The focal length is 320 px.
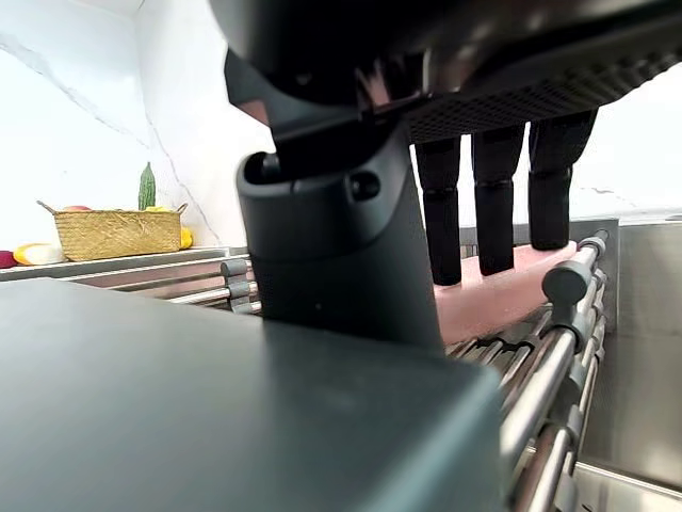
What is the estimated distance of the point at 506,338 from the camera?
13.8 cm

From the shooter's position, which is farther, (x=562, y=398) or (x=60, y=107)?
(x=60, y=107)

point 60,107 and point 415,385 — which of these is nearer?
point 415,385

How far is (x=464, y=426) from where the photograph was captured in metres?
0.036

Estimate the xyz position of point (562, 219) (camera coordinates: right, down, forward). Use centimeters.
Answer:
(8.4, -1.6, 12.6)

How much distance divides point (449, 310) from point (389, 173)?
7.6cm

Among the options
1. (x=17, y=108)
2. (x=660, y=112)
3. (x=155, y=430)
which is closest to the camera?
(x=155, y=430)

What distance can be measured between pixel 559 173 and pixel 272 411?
128mm

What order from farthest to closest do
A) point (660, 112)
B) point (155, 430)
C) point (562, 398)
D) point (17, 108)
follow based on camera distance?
point (17, 108)
point (660, 112)
point (562, 398)
point (155, 430)

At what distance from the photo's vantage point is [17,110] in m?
0.830

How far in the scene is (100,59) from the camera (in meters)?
0.925

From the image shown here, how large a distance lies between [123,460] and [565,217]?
148 millimetres

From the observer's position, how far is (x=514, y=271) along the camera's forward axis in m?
0.120

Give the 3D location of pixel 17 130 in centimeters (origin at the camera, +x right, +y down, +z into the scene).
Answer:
(-88.0, -34.4, 82.6)

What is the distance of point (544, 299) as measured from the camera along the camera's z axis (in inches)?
4.41

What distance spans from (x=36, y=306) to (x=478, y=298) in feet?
0.431

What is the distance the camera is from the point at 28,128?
0.838 m

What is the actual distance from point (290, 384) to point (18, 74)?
1301 mm

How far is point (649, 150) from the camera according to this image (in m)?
0.342

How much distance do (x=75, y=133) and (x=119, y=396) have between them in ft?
3.836

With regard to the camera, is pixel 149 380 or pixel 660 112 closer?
pixel 149 380

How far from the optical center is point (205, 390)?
4.3 centimetres

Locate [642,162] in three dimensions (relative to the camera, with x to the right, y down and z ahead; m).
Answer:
(0.319, -0.106, 0.346)
